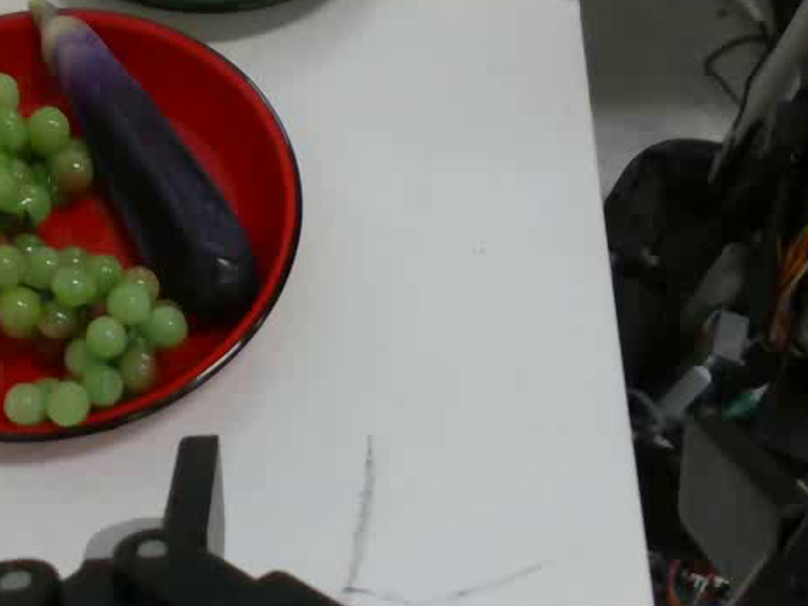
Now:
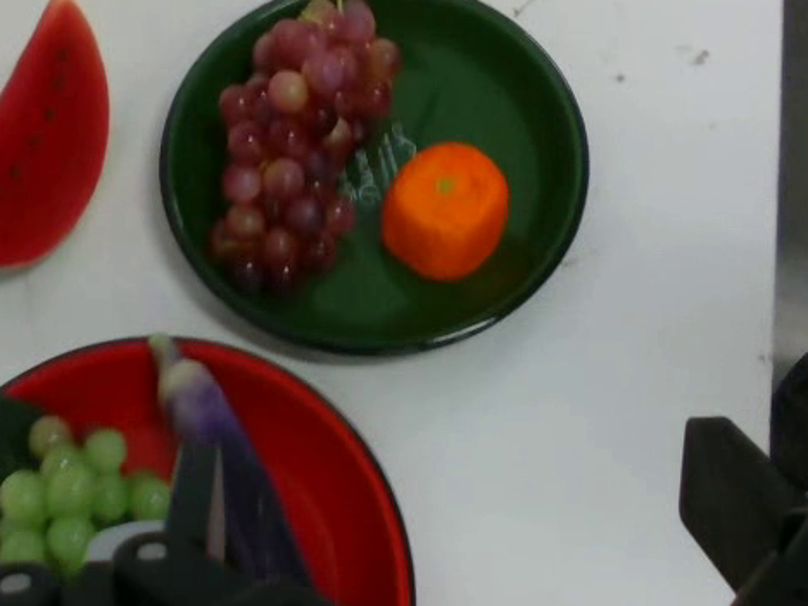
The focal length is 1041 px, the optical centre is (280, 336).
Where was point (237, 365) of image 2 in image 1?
[112, 20]
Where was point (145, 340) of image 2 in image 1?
[26, 11]
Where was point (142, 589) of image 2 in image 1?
on the gripper
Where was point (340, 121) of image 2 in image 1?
out of view
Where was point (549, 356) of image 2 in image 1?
[388, 18]
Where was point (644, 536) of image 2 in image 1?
[486, 137]
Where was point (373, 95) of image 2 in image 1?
out of view
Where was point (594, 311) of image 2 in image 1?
out of view
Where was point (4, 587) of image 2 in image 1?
on the gripper
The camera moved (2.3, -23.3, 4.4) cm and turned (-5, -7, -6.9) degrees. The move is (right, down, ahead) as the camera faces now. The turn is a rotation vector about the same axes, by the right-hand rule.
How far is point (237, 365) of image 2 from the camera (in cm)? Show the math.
Match in image 1: (112, 20)
Lens distortion: small
With the camera's turn undone = (112, 20) rotated by (5, 7, 6.9) degrees = (283, -89)
Disparity in y = -89 - 365 = -454 px
Pixels from centre = -89 - 336 = -425 px
Depth = (focal length * move down - pixels from centre * move ahead) / disparity = (1041 * (-23.3) - (-425) * 4.4) / (-454) = (-24255.3 - (-1870)) / (-454) = -22385.3 / (-454) = 49.3 cm
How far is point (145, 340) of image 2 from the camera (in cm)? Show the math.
Match in image 1: (26, 11)
Lens distortion: small
With the camera's turn undone = (26, 11) rotated by (5, 7, 6.9) degrees = (198, -105)
Disparity in y = -105 - 340 = -445 px
Pixels from centre = -105 - 336 = -441 px
Depth = (focal length * move down - pixels from centre * move ahead) / disparity = (1041 * (-23.3) - (-441) * 4.4) / (-445) = (-24255.3 - (-1940.4)) / (-445) = -22314.9 / (-445) = 50.1 cm
